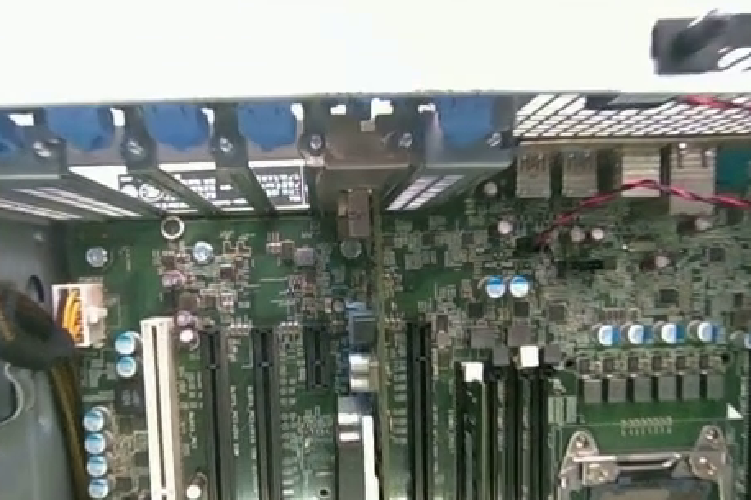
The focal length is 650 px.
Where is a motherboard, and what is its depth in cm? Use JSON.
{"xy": [482, 356], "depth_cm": 26.5}
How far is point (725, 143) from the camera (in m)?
0.232
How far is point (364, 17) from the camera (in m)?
0.105
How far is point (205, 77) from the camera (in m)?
0.106
